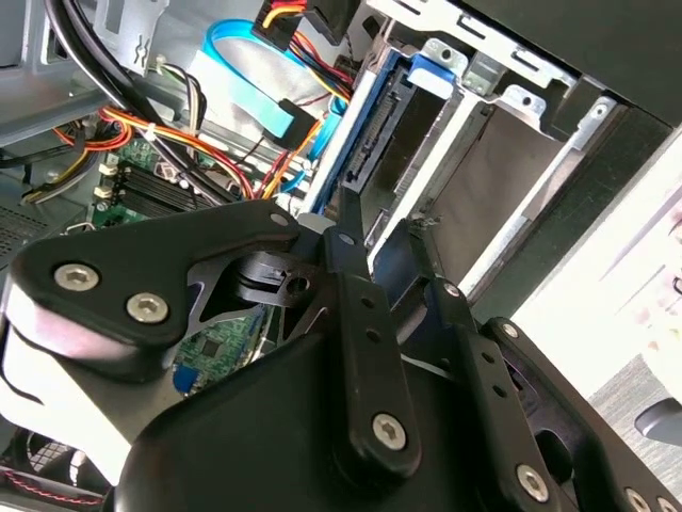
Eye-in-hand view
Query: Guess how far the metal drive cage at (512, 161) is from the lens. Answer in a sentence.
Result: The z-distance from the camera to the metal drive cage at (512, 161) is 23.4 cm.
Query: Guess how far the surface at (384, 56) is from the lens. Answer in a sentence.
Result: The z-distance from the camera to the surface at (384, 56) is 16.8 cm.
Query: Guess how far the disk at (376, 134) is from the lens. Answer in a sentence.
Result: The z-distance from the camera to the disk at (376, 134) is 17.4 cm.
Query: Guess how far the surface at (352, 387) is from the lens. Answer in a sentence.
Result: The z-distance from the camera to the surface at (352, 387) is 6.9 cm.
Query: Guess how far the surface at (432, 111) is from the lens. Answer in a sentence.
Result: The z-distance from the camera to the surface at (432, 111) is 16.7 cm.
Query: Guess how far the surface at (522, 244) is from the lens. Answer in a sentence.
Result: The z-distance from the camera to the surface at (522, 244) is 17.2 cm.
